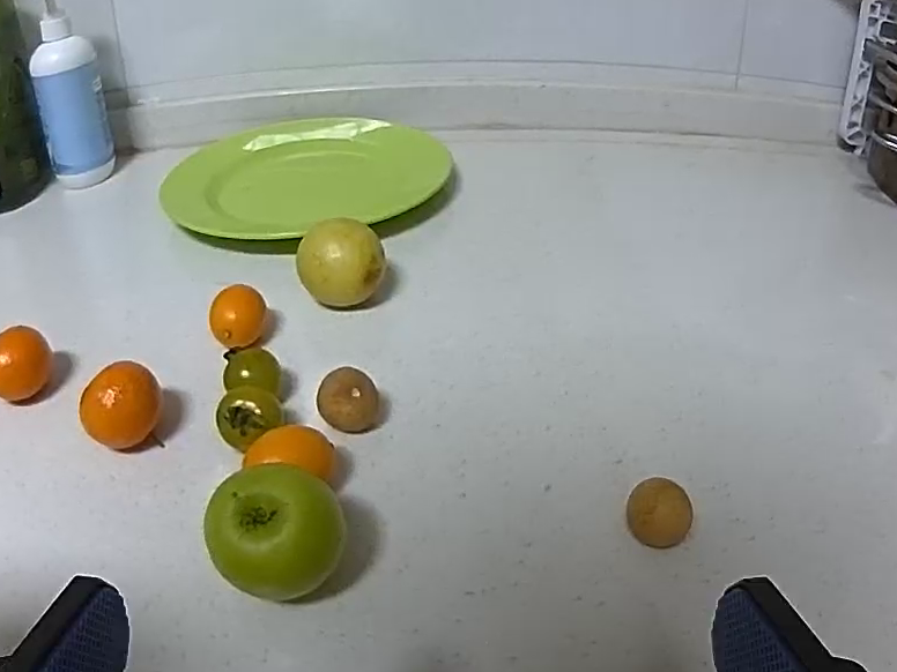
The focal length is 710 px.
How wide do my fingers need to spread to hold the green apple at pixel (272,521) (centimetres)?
4.9 centimetres

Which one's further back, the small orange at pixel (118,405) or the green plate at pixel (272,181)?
the green plate

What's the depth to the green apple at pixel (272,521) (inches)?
9.1 inches

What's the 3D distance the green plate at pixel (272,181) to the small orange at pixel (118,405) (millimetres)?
293 millimetres

